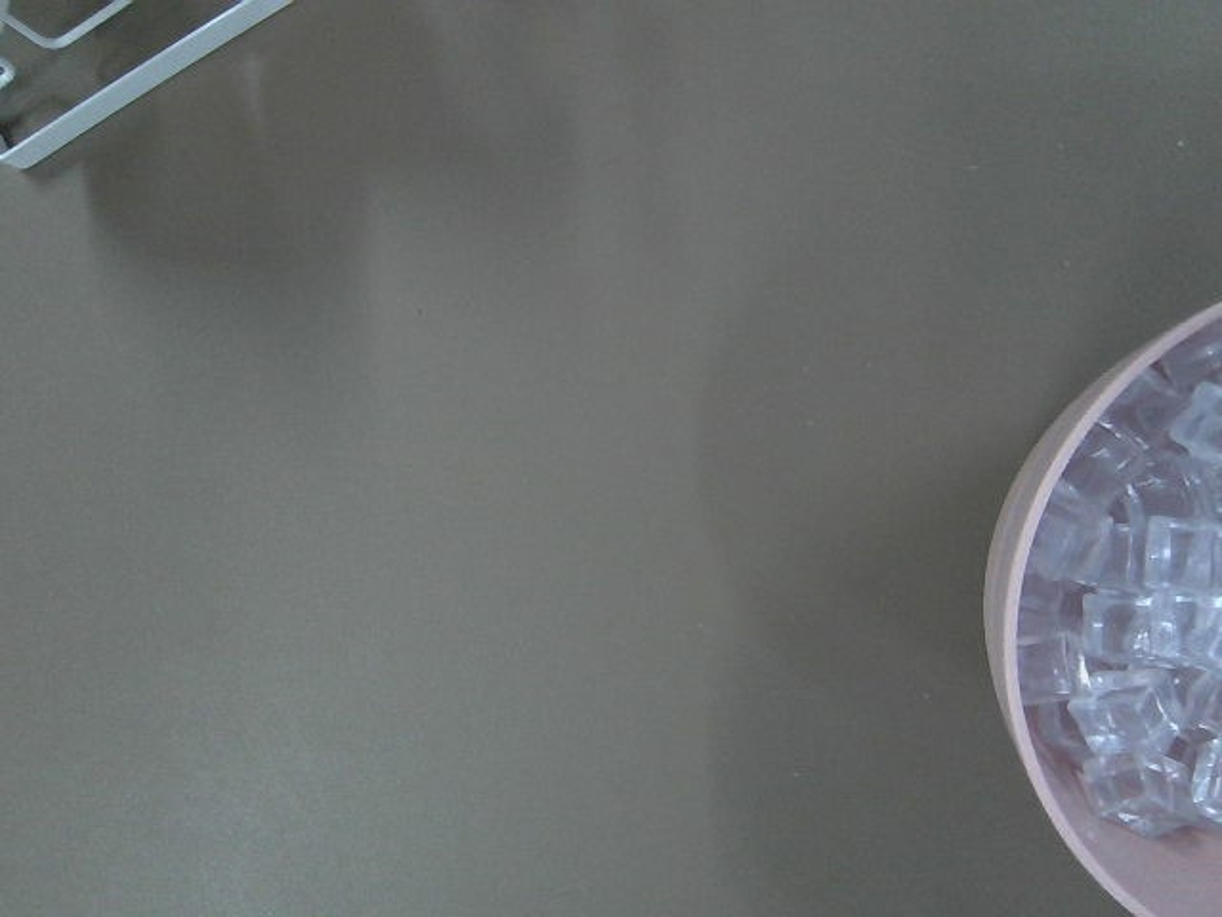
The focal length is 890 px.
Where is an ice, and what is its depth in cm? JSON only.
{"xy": [1138, 791], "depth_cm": 28.6}
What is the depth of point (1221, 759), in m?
0.286
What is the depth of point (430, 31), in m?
0.340
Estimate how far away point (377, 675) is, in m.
0.358
